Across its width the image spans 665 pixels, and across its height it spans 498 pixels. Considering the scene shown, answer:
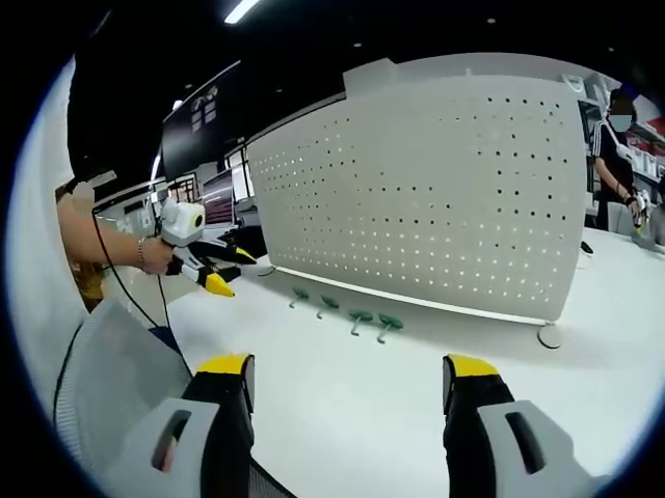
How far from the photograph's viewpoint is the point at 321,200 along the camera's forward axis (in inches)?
16.89

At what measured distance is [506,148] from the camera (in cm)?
20.4

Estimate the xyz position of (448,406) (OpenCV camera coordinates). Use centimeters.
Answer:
(4.8, 7.0, 7.5)

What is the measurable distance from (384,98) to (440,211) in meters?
0.20

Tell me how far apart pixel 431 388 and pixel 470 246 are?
20.5 cm

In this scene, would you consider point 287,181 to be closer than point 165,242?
No

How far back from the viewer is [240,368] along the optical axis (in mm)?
86

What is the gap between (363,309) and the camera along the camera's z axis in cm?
39.4

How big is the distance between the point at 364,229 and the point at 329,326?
0.593ft

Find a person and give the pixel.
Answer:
[615, 156]

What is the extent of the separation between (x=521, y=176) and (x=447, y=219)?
131 millimetres

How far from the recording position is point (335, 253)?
46.1cm

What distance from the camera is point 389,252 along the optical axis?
1.250 ft

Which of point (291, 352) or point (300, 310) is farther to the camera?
point (300, 310)

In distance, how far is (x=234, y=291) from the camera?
532 millimetres

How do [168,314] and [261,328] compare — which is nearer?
[261,328]

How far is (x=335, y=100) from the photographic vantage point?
10.405ft

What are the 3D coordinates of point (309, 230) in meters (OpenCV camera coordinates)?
(-0.079, -0.054, 0.483)
